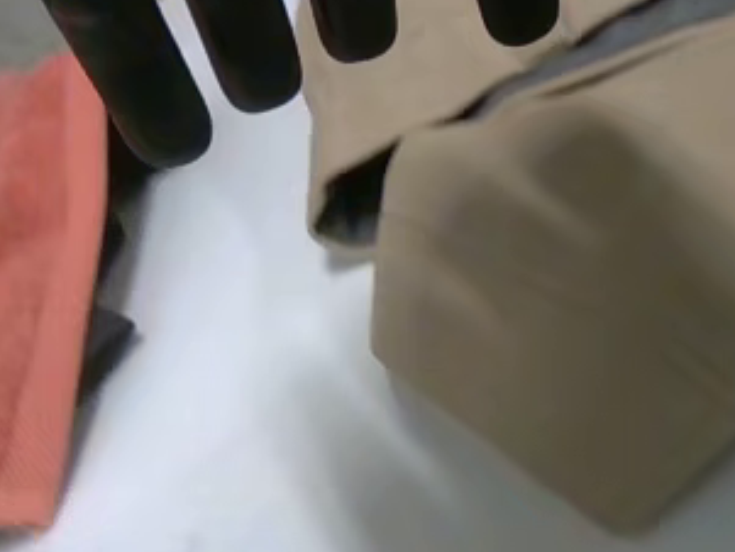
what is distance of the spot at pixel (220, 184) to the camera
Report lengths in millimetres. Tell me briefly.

In this image, the depth of the spot at pixel (220, 184) is roughly 382 mm.

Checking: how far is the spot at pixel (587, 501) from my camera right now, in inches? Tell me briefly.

Seen from the camera, the spot at pixel (587, 501) lies at a depth of 7.7 in.

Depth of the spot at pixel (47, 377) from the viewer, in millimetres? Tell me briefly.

The spot at pixel (47, 377) appears at a camera distance of 301 mm.

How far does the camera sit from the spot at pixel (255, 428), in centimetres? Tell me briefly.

The spot at pixel (255, 428) appears at a camera distance of 26.1 cm.

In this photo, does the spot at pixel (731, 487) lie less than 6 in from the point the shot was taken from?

no

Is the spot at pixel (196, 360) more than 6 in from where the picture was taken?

yes

